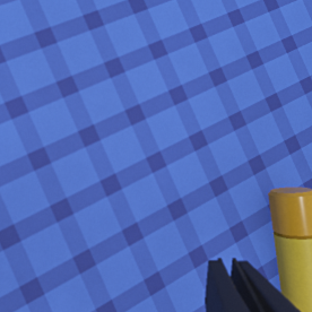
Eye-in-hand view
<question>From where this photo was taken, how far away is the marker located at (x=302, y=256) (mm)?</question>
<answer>about 116 millimeters</answer>
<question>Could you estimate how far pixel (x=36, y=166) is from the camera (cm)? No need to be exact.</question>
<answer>about 10 centimeters</answer>
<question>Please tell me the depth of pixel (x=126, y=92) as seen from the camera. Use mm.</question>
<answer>about 107 millimeters</answer>
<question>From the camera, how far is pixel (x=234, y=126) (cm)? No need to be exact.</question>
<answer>about 12 centimeters</answer>
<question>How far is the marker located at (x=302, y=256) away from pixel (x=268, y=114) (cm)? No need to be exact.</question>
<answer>about 4 centimeters</answer>
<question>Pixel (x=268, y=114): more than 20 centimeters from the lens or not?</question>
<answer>no</answer>
